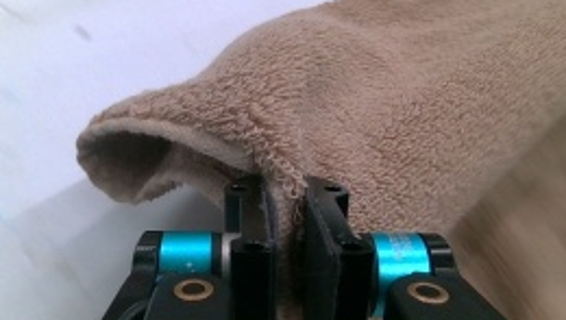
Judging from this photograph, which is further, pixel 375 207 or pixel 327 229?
pixel 375 207

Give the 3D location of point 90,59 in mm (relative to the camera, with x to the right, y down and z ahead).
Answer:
(-100, -52, 240)

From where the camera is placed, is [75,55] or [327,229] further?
[75,55]

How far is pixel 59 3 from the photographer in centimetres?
26.6

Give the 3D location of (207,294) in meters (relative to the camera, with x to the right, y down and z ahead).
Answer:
(-0.011, 0.020, 0.069)

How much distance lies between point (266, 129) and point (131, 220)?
9.8cm

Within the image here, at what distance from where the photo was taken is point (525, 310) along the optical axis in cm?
19.4

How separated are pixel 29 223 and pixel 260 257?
131mm

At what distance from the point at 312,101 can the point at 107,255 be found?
98 millimetres

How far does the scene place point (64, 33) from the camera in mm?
249

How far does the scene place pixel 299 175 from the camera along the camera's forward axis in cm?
10.4

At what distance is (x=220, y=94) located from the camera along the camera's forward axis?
0.117 m

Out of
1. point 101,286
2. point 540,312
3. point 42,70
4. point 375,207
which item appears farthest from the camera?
point 42,70

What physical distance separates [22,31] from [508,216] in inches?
10.19

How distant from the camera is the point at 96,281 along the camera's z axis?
16.2 cm

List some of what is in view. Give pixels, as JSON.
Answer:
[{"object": "thin towel", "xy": [427, 96]}]

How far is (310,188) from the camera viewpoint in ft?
0.330

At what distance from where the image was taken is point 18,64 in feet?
0.744
